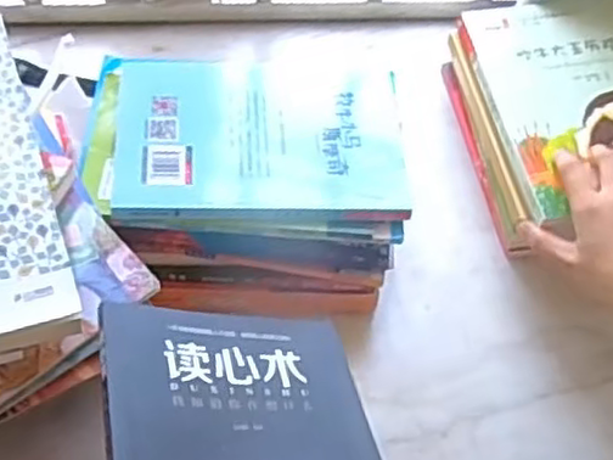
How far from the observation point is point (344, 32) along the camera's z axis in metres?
0.844

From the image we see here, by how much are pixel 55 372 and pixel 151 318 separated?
0.286 ft

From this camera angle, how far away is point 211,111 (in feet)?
1.953

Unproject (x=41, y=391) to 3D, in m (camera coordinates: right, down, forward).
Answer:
(-0.161, 0.098, 0.473)

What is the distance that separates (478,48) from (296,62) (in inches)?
8.20

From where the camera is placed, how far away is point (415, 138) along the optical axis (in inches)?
30.40

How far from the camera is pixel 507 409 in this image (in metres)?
0.604

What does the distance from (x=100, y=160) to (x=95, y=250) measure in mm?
88

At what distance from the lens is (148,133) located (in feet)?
1.892

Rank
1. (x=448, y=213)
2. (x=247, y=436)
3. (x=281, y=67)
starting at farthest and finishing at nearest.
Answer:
(x=281, y=67)
(x=448, y=213)
(x=247, y=436)

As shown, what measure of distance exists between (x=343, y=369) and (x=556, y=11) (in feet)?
1.427

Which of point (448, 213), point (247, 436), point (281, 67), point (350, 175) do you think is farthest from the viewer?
point (281, 67)

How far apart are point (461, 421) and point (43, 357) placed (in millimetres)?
308

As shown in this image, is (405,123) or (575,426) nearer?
(575,426)

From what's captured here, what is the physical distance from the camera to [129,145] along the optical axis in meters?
0.568

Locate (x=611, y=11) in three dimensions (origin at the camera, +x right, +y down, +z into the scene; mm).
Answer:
(269, -193, 732)

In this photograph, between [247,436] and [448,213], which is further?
[448,213]

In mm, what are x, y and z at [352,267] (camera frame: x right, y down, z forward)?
(33, 27, 582)

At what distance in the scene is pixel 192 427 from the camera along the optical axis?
0.398 m

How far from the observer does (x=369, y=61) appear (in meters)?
0.844

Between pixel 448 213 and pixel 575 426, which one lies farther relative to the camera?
pixel 448 213

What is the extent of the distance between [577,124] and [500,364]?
0.208 meters

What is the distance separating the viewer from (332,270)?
0.597 meters
